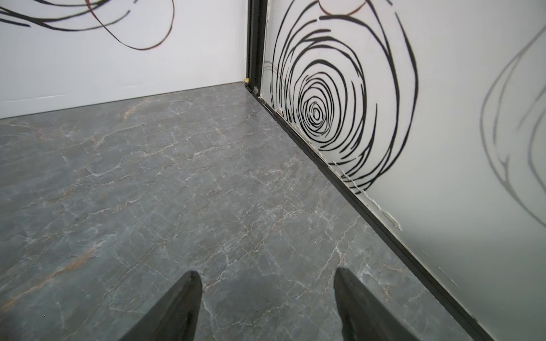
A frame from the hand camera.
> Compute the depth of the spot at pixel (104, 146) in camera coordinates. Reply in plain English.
Roughly 0.270 m from the viewpoint.
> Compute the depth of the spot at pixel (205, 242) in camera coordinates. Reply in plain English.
Roughly 0.197 m from the viewpoint.
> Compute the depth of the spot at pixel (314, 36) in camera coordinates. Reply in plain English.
Roughly 0.302 m from the viewpoint.
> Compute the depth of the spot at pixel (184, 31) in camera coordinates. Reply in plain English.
Roughly 0.363 m from the viewpoint.
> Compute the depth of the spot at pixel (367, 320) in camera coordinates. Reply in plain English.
Roughly 0.065 m from the viewpoint.
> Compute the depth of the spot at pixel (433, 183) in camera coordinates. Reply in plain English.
Roughly 0.215 m from the viewpoint.
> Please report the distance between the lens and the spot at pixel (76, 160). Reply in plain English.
Roughly 0.248 m from the viewpoint.
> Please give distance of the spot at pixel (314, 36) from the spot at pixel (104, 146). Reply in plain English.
About 0.349 m apart.
